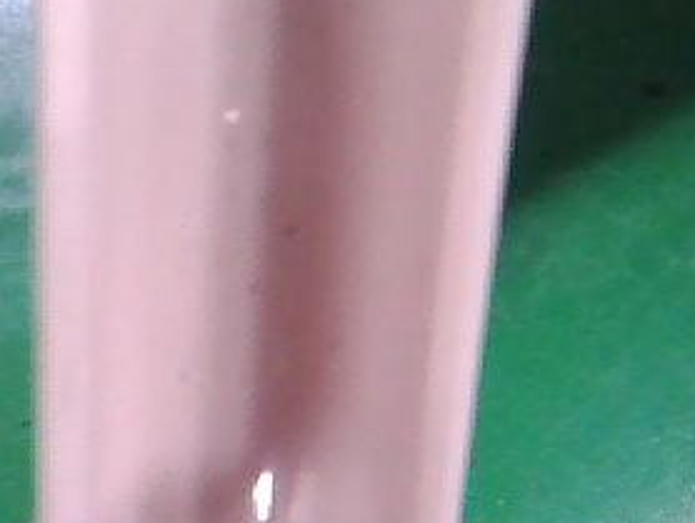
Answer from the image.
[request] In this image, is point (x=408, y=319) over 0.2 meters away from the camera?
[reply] No.
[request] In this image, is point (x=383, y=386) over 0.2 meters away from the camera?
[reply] No.
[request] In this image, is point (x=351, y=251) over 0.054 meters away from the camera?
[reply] Yes.
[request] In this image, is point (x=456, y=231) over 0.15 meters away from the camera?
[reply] No.
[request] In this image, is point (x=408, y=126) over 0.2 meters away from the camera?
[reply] No.
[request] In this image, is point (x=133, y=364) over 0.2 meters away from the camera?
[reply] No.
